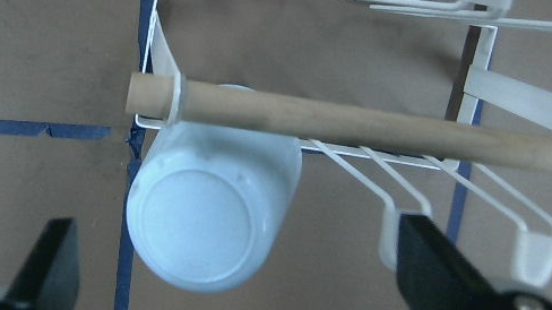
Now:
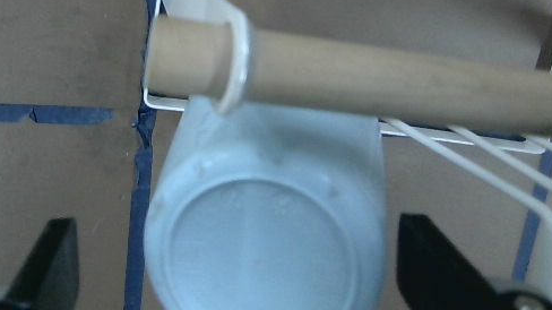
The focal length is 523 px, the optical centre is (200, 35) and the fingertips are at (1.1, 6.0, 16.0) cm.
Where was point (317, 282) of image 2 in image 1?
[232, 233]
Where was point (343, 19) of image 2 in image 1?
[292, 60]
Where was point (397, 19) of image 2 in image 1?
[335, 60]
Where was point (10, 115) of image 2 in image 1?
[31, 131]
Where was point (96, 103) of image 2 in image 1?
[98, 122]
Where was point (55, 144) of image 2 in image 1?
[66, 154]
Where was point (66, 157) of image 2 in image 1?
[73, 165]
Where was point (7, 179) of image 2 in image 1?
[26, 181]
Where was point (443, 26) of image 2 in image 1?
[373, 67]
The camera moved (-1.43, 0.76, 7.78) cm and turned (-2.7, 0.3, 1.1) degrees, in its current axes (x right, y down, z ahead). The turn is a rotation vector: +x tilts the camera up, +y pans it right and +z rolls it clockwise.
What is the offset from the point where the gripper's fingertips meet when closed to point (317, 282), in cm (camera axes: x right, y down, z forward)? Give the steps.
Same point in image 1: (232, 233)
Lens distortion: small
Without the rotation = (232, 233) rotated by (2.7, -0.3, -1.1) degrees = (232, 205)
Parallax in x = 232 - 317 = -85 px
Pixels from centre = 232 - 200 = 32 px
Depth = (focal length × move right - pixels from centre × move ahead) / parallax = (523 × (-1.43) - 32 × 7.78) / (-85) = (-747.89 - 248.96) / (-85) = -996.85 / (-85) = 11.7 cm
Right of the camera = (x - centre x) × depth / focal length = (317 - 200) × 11.7 / 523 = 2.6 cm
Down from the camera = (y - centre y) × depth / focal length = (282 - 35) × 11.7 / 523 = 5.5 cm
Offset = (right, down, depth) - fingertips = (2.6, 5.5, 11.7) - (1.1, 6.0, 16.0) = (1.5, -0.5, -4.3) cm
Between the fingers? maybe
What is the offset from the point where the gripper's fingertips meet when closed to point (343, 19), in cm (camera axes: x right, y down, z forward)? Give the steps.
Same point in image 1: (292, 60)
Lens distortion: small
Without the rotation = (292, 60) rotated by (2.7, -0.3, -1.1) degrees = (289, 34)
Parallax in x = 289 - 343 = -54 px
Pixels from centre = 289 - 200 = 89 px
Depth = (focal length × move right - pixels from centre × move ahead) / parallax = (523 × (-1.43) - 89 × 7.78) / (-54) = (-747.89 - 692.42) / (-54) = -1440.31 / (-54) = 26.7 cm
Right of the camera = (x - centre x) × depth / focal length = (343 - 200) × 26.7 / 523 = 7.3 cm
Down from the camera = (y - centre y) × depth / focal length = (19 - 35) × 26.7 / 523 = -0.8 cm
Offset = (right, down, depth) - fingertips = (7.3, -0.8, 26.7) - (1.1, 6.0, 16.0) = (6.2, -6.8, 10.7) cm
Between the fingers? no
